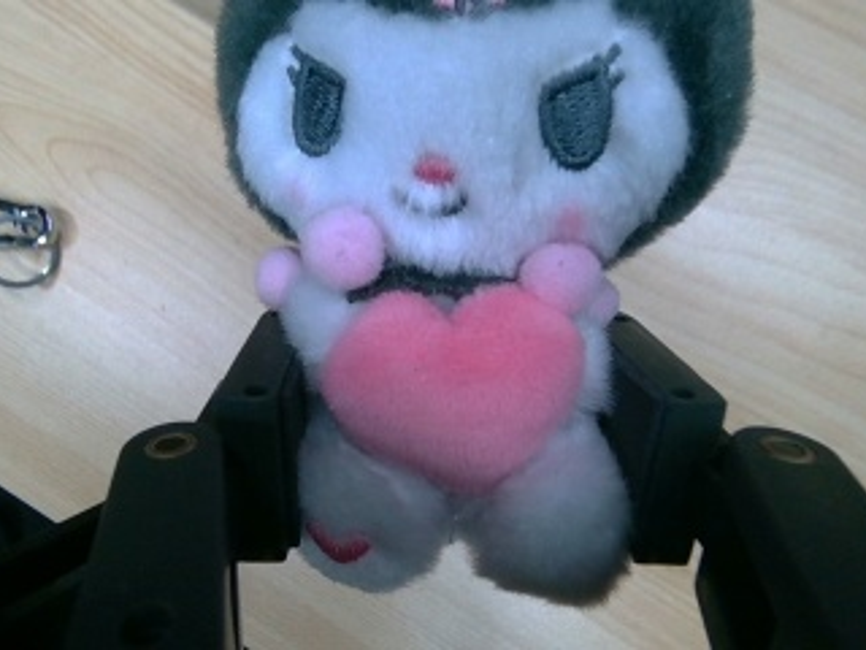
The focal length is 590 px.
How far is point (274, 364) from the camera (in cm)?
8.3
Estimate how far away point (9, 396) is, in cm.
25.3
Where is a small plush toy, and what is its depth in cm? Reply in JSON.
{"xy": [477, 142], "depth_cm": 7.2}
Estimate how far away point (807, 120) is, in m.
0.230
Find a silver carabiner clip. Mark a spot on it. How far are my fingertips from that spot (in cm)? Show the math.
Where the fingertips would meet: pixel (440, 359), depth ≈ 11.2 cm
Silver carabiner clip: pixel (17, 228), depth ≈ 24.7 cm
Forward = object depth - fingertip depth = 24.7 - 11.2 = 13.5 cm
Right of the fingertips ≈ -16.8 cm
Down from the fingertips ≈ -4.7 cm
Total distance = √(forward² + right² + down²) = √(13.5² + (-16.8)² + (-4.7)²) = 22.1 cm
